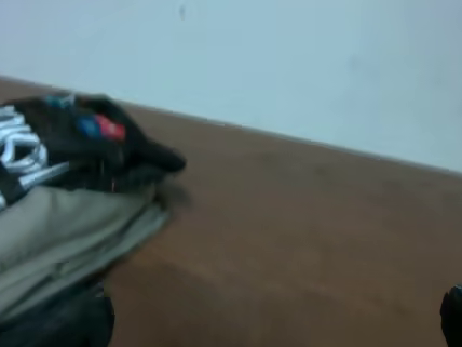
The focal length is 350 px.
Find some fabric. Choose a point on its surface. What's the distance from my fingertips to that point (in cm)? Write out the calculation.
Where the fingertips would meet: at (275, 305), depth ≈ 9.5 cm
Fabric: at (3, 266), depth ≈ 21.1 cm
Ahead = object depth - fingertip depth = 21.1 - 9.5 = 11.6 cm
Right of the fingertips ≈ -16.7 cm
Down from the fingertips ≈ 1.8 cm
Straight-line distance = √(ahead² + right² + down²) = √(11.6² + (-16.7)² + 1.8²) = 20.4 cm
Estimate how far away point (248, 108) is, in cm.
60.6
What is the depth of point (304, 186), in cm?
48.7
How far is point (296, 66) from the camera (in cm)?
56.5
